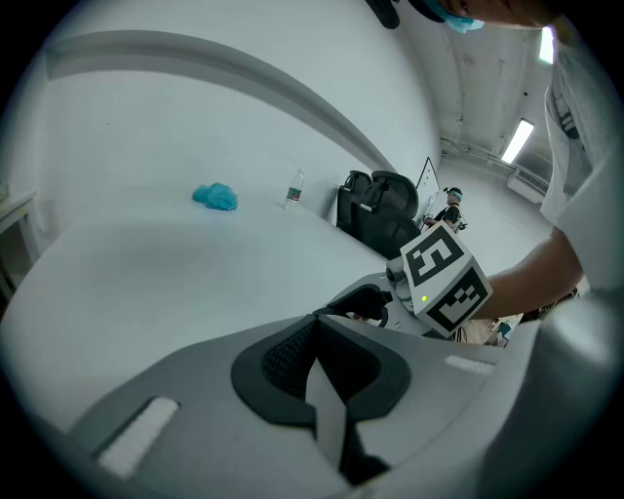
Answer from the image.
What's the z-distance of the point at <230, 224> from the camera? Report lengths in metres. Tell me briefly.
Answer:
Somewhere near 0.396 meters.
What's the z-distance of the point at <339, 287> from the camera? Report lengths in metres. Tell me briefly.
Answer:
Somewhere near 0.310 meters.
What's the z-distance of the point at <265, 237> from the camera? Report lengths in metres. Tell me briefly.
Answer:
Somewhere near 0.402 meters.
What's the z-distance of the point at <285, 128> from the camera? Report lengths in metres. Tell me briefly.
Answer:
Somewhere near 0.780 meters.
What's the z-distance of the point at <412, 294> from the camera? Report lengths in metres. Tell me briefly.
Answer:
Somewhere near 0.102 meters.
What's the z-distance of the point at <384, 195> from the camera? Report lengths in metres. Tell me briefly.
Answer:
Somewhere near 0.606 meters.
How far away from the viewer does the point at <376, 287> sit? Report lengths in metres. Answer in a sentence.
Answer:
The camera is 0.186 meters from the point at <376, 287>.
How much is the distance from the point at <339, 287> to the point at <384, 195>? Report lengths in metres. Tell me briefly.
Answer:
Around 0.509 meters, point to point.
